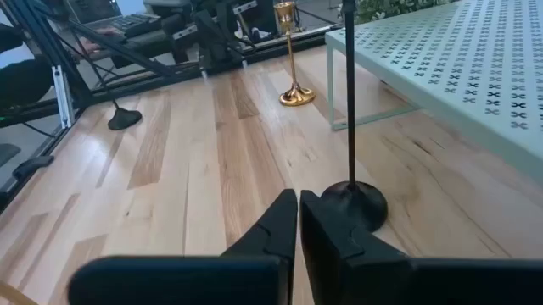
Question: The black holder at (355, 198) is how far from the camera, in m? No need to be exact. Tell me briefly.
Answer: Around 0.26 metres.

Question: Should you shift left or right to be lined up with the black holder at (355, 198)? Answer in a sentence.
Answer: For the black holder at (355, 198), it's right.

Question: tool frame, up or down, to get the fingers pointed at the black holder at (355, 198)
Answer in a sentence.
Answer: You'd move down.

